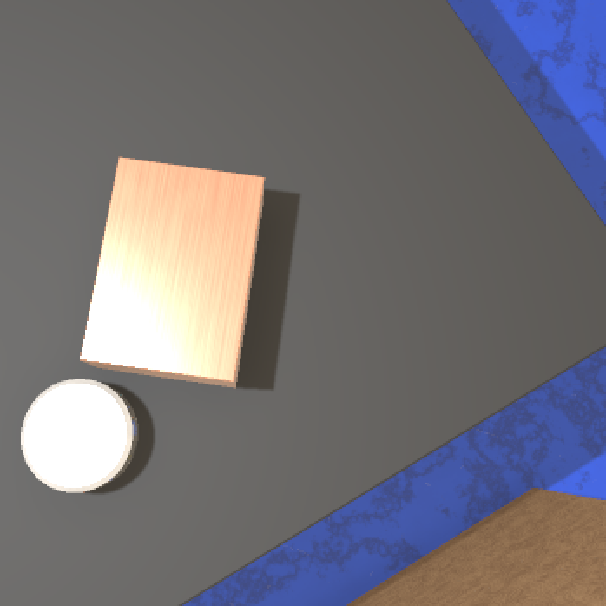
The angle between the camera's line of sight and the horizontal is 78°.
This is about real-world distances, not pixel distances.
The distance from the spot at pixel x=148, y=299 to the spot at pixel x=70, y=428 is 0.115 metres.
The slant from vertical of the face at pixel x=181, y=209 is 90°.
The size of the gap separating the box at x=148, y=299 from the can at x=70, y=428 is 0.011 metres.
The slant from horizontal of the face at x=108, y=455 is 1°.
